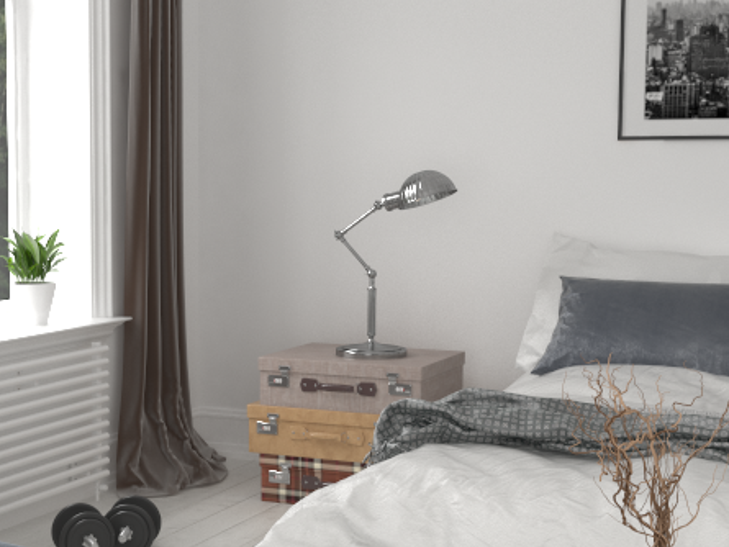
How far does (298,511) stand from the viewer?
3.59m

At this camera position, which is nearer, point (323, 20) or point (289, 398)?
point (289, 398)

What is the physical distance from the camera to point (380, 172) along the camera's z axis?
5982mm

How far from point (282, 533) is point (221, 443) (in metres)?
2.77

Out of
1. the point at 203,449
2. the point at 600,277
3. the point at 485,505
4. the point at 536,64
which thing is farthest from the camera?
the point at 203,449

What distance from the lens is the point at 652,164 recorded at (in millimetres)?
5586

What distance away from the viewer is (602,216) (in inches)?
223

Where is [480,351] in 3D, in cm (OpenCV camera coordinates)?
(46, 31, 588)

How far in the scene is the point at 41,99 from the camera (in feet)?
18.3

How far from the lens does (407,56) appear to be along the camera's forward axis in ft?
19.4

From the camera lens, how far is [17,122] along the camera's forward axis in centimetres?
558

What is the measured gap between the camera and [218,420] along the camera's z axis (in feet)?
20.7

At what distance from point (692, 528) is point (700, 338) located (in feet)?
5.45

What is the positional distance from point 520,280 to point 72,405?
1826 mm

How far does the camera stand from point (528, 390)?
192 inches

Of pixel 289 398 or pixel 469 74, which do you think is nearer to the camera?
pixel 289 398

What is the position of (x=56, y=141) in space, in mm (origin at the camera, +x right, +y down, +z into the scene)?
(-1194, -512, 5570)

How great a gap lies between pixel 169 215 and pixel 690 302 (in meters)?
2.05

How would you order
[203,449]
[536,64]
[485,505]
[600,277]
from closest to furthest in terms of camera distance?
1. [485,505]
2. [600,277]
3. [536,64]
4. [203,449]

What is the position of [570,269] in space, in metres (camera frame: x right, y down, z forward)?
(0.76, -0.01, 5.45)

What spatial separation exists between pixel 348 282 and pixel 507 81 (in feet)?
3.43

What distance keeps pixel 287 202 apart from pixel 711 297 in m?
1.90
